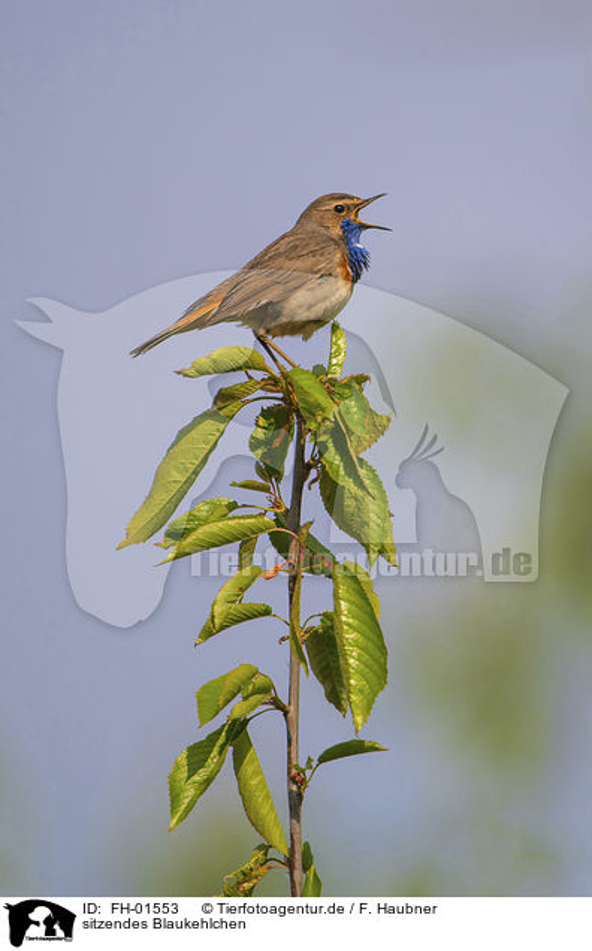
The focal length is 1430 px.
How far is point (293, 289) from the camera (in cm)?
73.1
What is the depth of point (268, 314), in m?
0.726
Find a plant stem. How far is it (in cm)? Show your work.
Position in the image: (295, 670)
Opposite edges: (295, 894), (299, 419)
Span in the image = sqrt((299 - 295)**2 + (894 - 419)**2) = 475 px
Physical span ~ 18.4 cm
Depth = focal length * physical span / span in the image = 1430 * 18.4 / 475 = 55.4 cm
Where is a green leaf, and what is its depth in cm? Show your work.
Position in the image: (359, 640)
Opposite edges: (350, 562), (362, 725)
Span in the image = sqrt((362 - 350)**2 + (725 - 562)**2) = 163 px
Physical span ~ 6.5 cm
Depth = focal length * physical span / span in the image = 1430 * 6.5 / 163 = 57.0 cm
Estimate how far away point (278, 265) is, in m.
0.746
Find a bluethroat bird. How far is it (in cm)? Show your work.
Position in the image: (290, 277)
Opposite edges: (132, 355), (383, 196)
Span in the image = sqrt((383 - 132)**2 + (355 - 196)**2) = 297 px
Physical span ~ 15.4 cm
Depth = focal length * physical span / span in the image = 1430 * 15.4 / 297 = 74.1 cm
